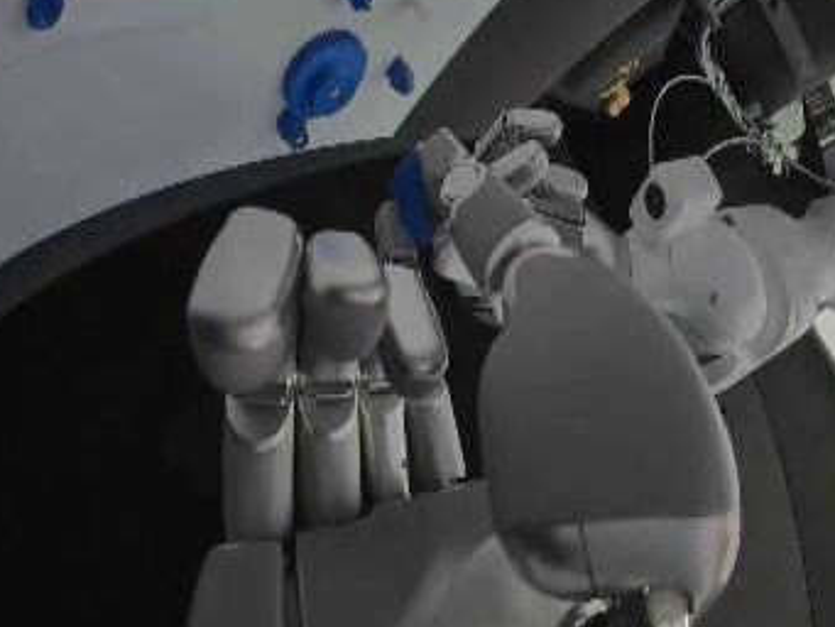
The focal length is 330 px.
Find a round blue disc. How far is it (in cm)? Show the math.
Position in the image: (326, 77)
Edge pixels: (302, 116), (345, 31)
Size in the image = √((345 − 302)² + (116 − 31)²) = 95 px
True size ≈ 5.5 cm
Depth = focal length × true size ÷ size in the image = 330 × 5.5 ÷ 95 = 19.1 cm
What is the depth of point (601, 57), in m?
1.19
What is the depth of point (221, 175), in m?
0.20
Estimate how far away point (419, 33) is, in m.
0.23
